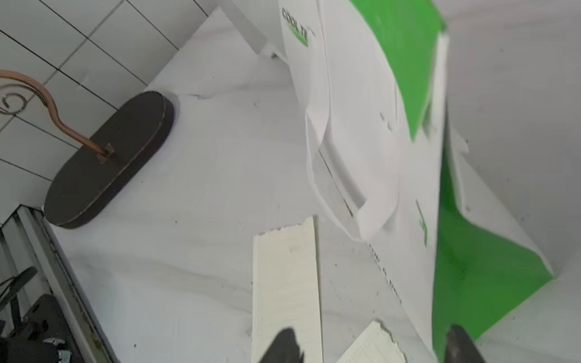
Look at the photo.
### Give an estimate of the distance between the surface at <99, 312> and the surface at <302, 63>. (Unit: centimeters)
41.0 cm

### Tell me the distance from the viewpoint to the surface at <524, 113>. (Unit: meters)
0.315 m

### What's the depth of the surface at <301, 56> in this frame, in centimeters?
23.5 cm

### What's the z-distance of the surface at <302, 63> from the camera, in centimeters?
24.0 cm

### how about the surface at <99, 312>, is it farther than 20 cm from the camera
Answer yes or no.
yes

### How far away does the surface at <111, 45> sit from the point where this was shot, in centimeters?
66.4 cm

